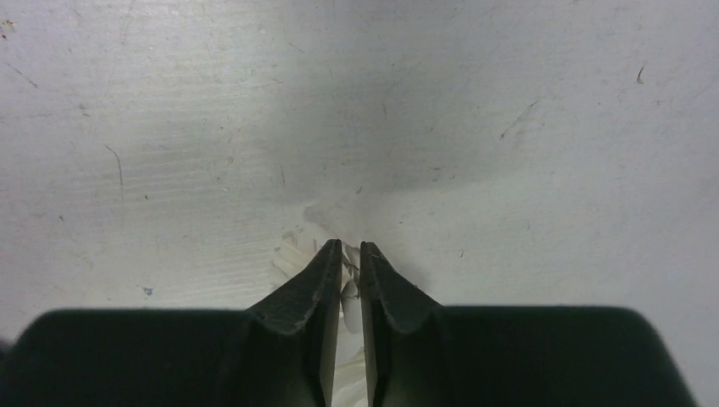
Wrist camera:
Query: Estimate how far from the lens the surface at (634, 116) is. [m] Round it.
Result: 0.17 metres.
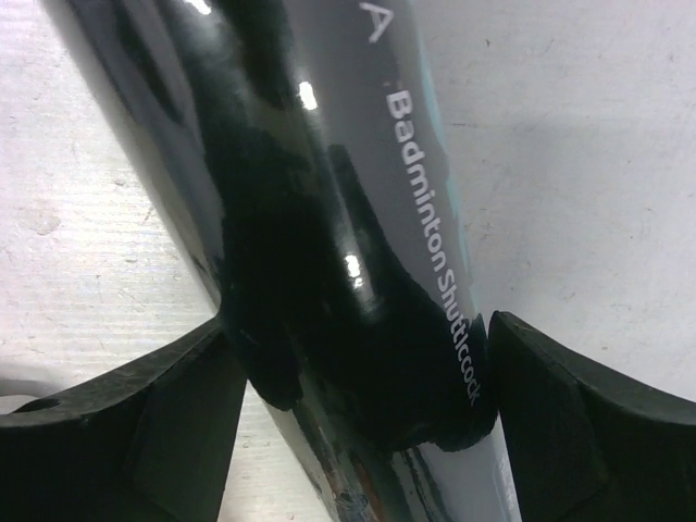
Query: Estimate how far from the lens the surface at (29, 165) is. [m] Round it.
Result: 0.14 metres.
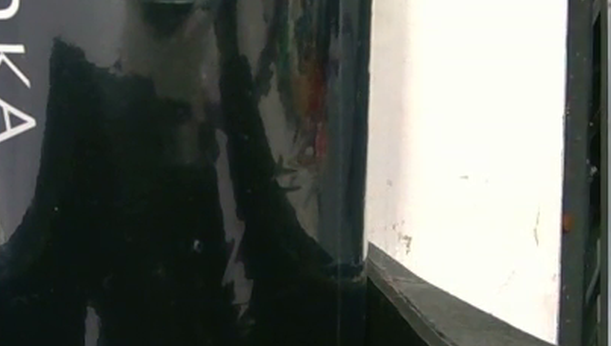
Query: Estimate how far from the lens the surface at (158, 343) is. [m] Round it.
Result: 0.09 metres.
